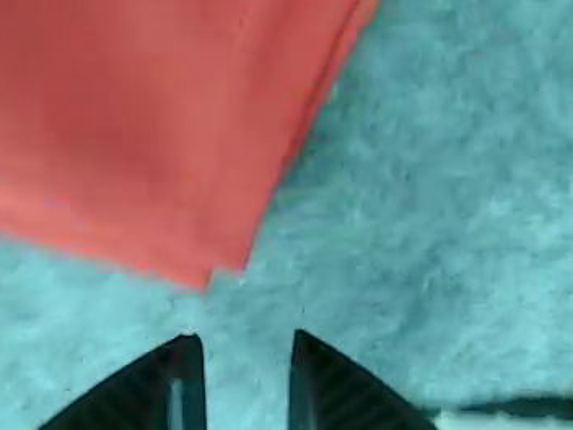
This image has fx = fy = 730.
How far does the camera sit from the spot at (275, 191)?
156 millimeters
How far does the camera sit from the spot at (474, 183)?
164 millimeters
How far does the camera sit from the spot at (33, 357)?
169 millimeters
How far does the camera sit from the spot at (155, 417)?
107 millimeters
How far does the camera sit from the spot at (331, 197)?
159 millimeters
